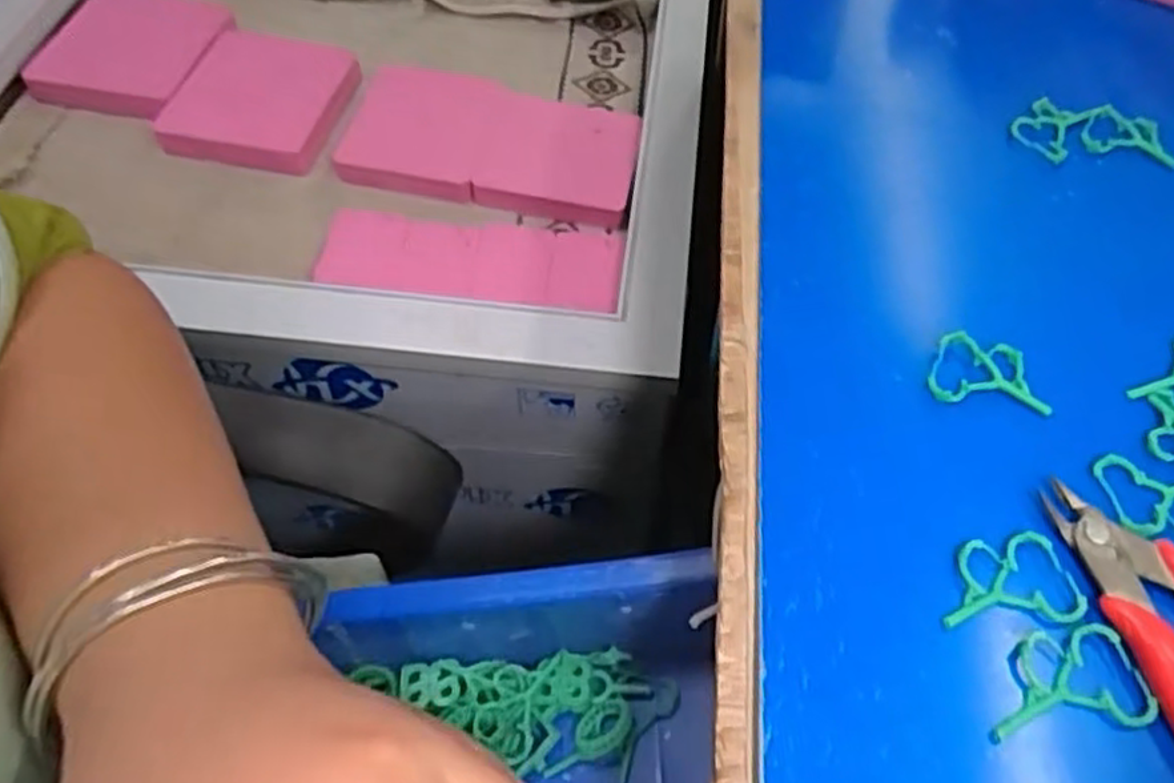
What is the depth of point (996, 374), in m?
0.288
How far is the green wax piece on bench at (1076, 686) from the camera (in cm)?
23.5
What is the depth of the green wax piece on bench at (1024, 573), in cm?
25.0
